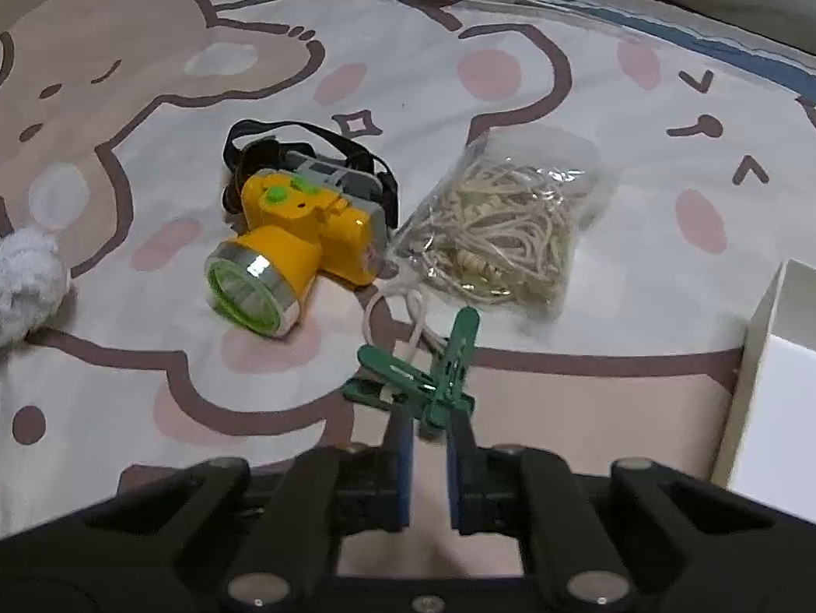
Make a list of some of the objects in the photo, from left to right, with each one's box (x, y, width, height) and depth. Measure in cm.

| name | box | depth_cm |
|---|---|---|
| yellow headlamp | [206, 162, 181, 175] | 25.6 |
| green clothespin | [343, 307, 137, 129] | 23.0 |
| clear plastic bag | [391, 125, 213, 190] | 27.1 |

